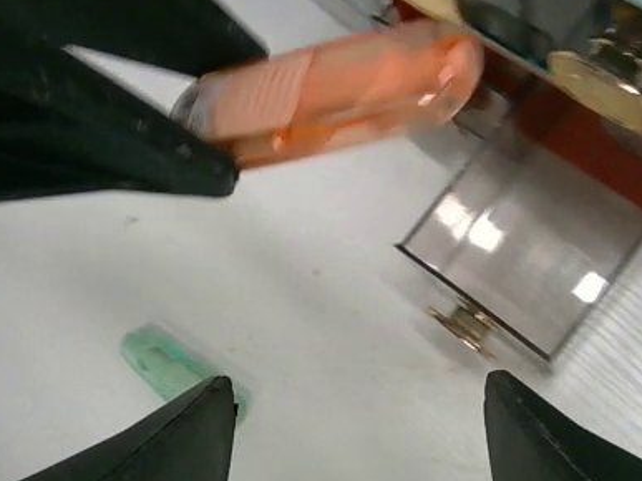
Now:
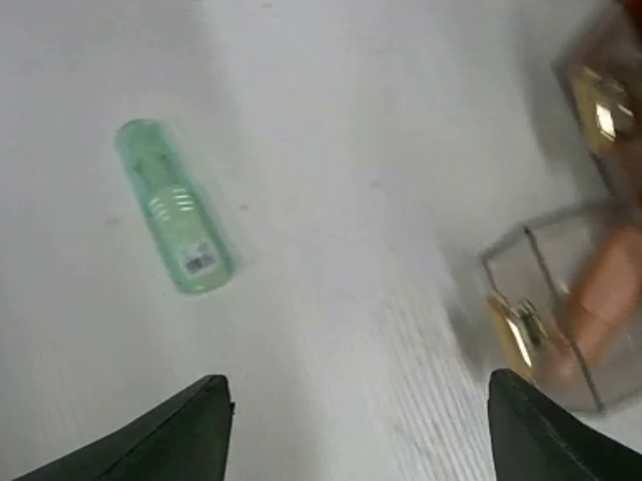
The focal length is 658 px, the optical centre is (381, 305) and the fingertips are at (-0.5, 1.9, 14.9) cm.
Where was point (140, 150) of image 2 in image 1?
[138, 350]
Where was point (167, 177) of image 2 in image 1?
[164, 361]
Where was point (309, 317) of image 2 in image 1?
[318, 407]
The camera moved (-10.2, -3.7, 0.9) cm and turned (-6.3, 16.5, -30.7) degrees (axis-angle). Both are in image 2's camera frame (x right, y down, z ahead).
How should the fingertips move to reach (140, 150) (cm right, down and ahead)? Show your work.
Same point in image 1: (138, 350)
Lens distortion: small
With the camera's turn undone = (138, 350) rotated by (6.3, -16.5, 30.7) degrees = (-70, 72)
Disparity in x = -70 - 140 = -210 px
Pixels from centre = -70 - 381 = -451 px
Depth = (focal length * move right - pixels from centre * move ahead) / disparity = (658 * (-10.2) - (-451) * 0.9) / (-210) = (-6711.6 - (-405.9)) / (-210) = -6305.7 / (-210) = 30.0 cm
Right of the camera = (x - centre x) * depth / focal length = (140 - 381) * 30.0 / 658 = -11.0 cm
Down from the camera = (y - centre y) * depth / focal length = (150 - 305) * 30.0 / 658 = -7.1 cm
Offset = (right, down, depth) - fingertips = (-11.0, -7.1, 30.0) - (-0.5, 1.9, 14.9) = (-10.5, -9.0, 15.1) cm
Is that point where the fingertips would close? no
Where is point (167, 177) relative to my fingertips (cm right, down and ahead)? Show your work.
Same point in image 1: (164, 361)
Lens distortion: small
With the camera's turn undone = (164, 361) rotated by (6.3, -16.5, 30.7) degrees = (-46, 101)
Disparity in x = -46 - 167 = -213 px
Pixels from centre = -46 - 381 = -427 px
Depth = (focal length * move right - pixels from centre * move ahead) / disparity = (658 * (-10.2) - (-427) * 0.9) / (-213) = (-6711.6 - (-384.3)) / (-213) = -6327.3 / (-213) = 29.7 cm
Right of the camera = (x - centre x) * depth / focal length = (167 - 381) * 29.7 / 658 = -9.7 cm
Down from the camera = (y - centre y) * depth / focal length = (177 - 305) * 29.7 / 658 = -5.8 cm
Offset = (right, down, depth) - fingertips = (-9.7, -5.8, 29.7) - (-0.5, 1.9, 14.9) = (-9.2, -7.7, 14.8) cm
Is that point where the fingertips would close? no
